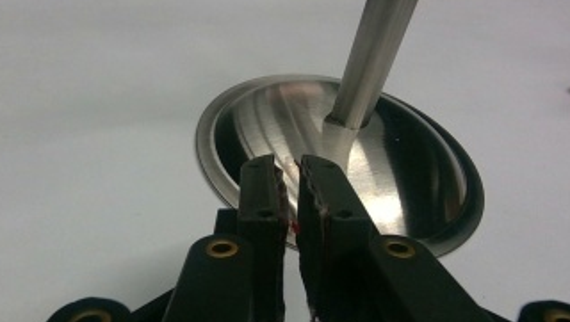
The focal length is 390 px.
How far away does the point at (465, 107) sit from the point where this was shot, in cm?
~26.8 cm
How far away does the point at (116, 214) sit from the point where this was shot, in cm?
~14.5 cm
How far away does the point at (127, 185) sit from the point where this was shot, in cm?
~15.7 cm
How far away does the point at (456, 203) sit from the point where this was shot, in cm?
~18.3 cm
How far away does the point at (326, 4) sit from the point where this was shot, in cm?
~38.1 cm
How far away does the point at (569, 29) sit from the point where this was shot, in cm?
~45.2 cm
